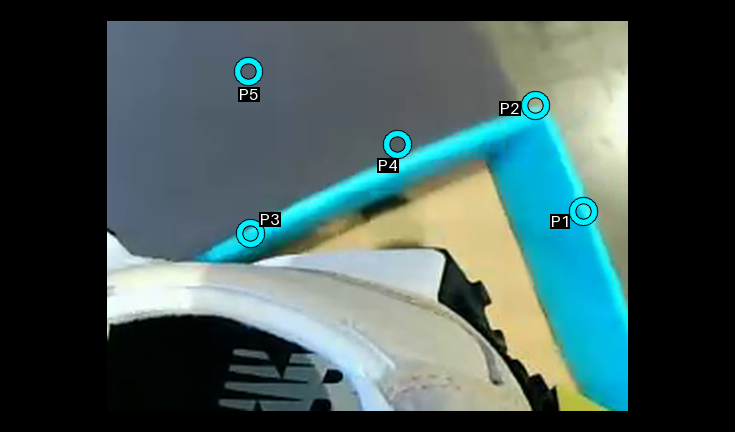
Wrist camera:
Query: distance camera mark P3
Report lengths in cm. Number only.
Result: 26.0
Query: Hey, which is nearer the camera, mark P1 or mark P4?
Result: mark P1
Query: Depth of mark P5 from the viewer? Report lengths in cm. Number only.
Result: 40.5
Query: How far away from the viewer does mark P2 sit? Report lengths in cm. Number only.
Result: 118.6
